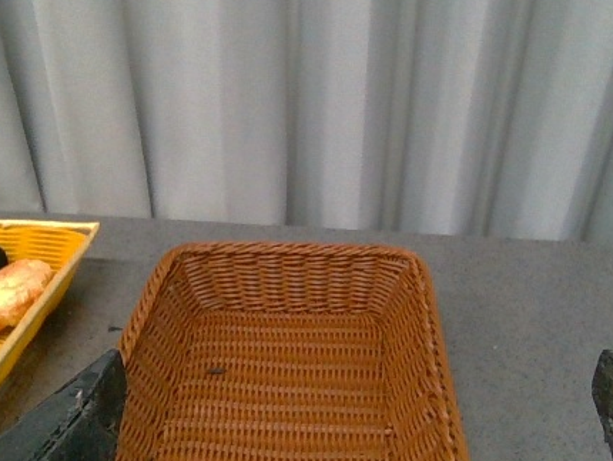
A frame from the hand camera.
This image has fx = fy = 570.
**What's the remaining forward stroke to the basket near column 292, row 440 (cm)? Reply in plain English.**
Approx. 20.4 cm.

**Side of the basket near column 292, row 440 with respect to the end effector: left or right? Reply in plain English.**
Going by the photo, left.

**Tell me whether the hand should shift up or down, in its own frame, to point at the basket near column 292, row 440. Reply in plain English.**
Shift down.

